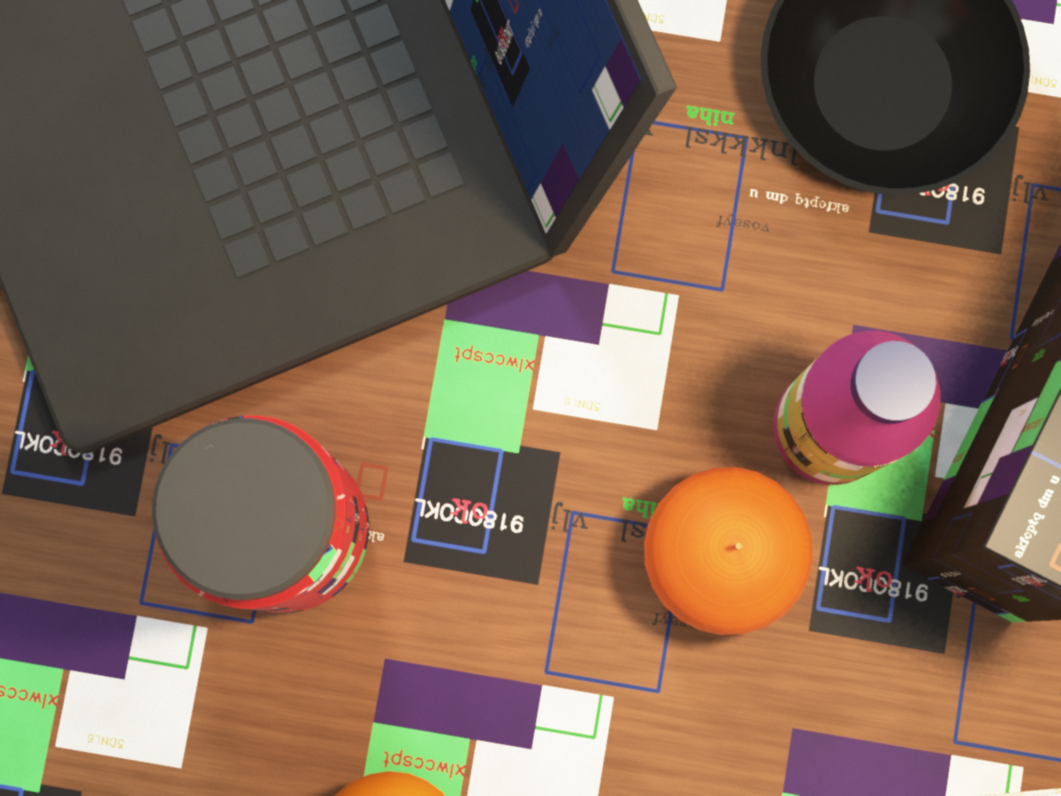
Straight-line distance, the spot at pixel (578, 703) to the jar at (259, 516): 20 centimeters.
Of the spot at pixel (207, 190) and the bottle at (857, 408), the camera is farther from the spot at pixel (207, 190).
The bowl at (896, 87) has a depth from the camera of 91 centimeters.
